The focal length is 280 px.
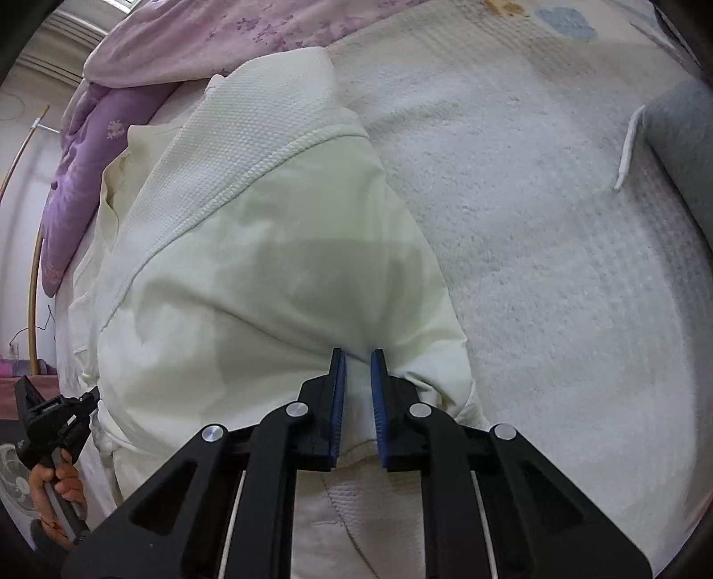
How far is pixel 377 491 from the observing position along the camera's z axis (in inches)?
4.56

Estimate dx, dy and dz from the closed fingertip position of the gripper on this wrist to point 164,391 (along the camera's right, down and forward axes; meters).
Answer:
(-0.120, 0.026, 0.002)

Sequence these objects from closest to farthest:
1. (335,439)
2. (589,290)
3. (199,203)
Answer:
(335,439)
(589,290)
(199,203)

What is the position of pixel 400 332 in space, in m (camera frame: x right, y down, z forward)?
(0.018, 0.017, 0.111)

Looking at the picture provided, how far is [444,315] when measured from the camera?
107 millimetres

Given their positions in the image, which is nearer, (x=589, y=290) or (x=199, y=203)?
(x=589, y=290)

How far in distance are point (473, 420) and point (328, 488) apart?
0.09m

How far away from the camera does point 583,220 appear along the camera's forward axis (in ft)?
0.32

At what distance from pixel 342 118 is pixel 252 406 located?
0.484ft

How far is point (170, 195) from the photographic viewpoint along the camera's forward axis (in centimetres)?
12.4

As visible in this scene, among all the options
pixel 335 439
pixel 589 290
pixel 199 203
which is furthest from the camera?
pixel 199 203

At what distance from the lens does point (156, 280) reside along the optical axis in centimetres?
12.5

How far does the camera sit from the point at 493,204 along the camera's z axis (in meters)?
0.12

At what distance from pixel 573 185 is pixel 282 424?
0.16 m

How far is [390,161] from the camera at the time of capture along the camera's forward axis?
139mm

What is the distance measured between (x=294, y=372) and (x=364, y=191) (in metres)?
0.09

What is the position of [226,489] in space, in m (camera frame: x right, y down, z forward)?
(-0.036, 0.056, 0.055)

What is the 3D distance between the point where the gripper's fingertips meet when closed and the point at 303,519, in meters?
0.12

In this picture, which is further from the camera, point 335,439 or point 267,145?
point 267,145

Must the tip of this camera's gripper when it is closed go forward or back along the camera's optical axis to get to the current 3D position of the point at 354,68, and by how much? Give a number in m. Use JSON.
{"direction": "forward", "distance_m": 0.025}

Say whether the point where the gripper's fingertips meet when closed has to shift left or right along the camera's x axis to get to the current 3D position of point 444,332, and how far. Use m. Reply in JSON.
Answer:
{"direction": "right", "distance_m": 0.034}

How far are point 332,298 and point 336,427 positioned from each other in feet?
0.17

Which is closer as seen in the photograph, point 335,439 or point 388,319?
point 335,439

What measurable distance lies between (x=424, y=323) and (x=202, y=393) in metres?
0.12

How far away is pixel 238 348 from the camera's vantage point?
0.399 ft

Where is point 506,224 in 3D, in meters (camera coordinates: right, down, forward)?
(0.071, -0.031, 0.114)

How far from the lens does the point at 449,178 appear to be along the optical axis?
0.13 m
